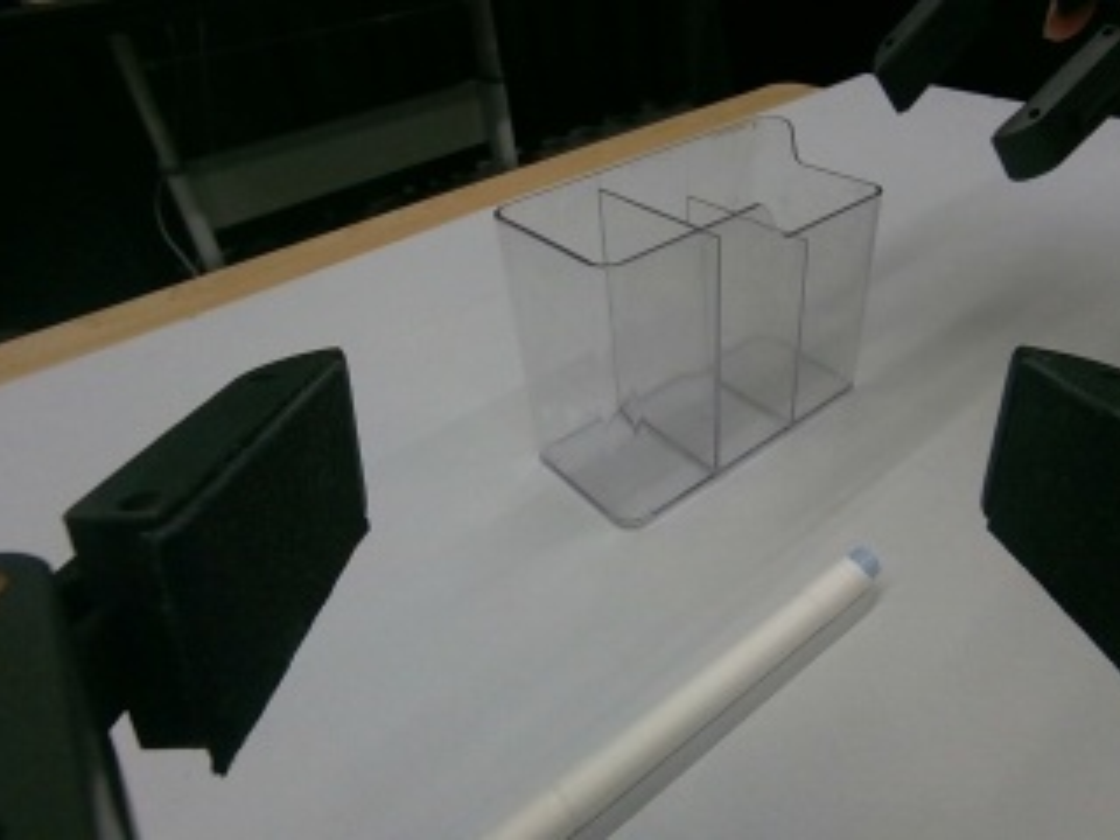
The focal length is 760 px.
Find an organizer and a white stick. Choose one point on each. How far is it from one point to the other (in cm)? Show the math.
Organizer: at (687, 260), depth ≈ 23.0 cm
White stick: at (806, 621), depth ≈ 22.4 cm
Offset across the image ≈ 11.3 cm
Depth offset = 23.0 - 22.4 = 0.6 cm
Total distance = sqrt(offset across the image^2 + depth offset^2) = sqrt(11.3^2 + 0.6^2) = 11.3 cm
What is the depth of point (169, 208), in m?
1.639
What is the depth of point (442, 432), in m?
0.328
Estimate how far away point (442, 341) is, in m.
0.387
